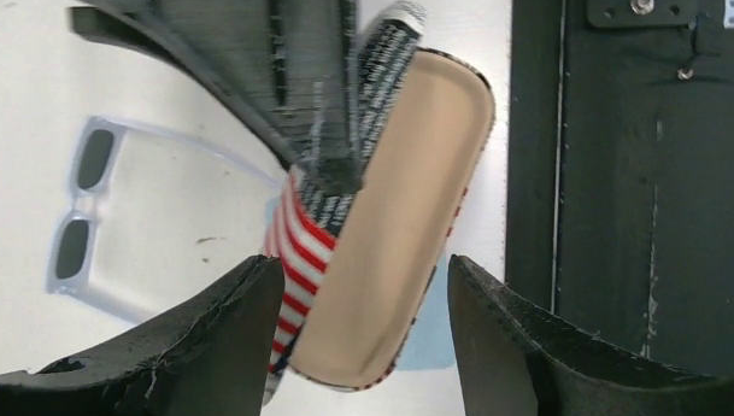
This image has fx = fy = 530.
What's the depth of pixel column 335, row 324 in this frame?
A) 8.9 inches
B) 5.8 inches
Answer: A
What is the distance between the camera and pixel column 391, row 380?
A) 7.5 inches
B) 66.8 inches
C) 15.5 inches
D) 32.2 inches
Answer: C
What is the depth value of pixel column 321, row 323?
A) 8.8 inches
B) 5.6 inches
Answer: A
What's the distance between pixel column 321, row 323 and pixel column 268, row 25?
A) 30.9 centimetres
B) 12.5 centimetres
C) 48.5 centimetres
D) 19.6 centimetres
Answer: B
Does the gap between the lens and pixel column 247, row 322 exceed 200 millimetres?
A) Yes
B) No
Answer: B
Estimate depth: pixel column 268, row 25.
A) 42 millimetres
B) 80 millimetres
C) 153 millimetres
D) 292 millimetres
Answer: C
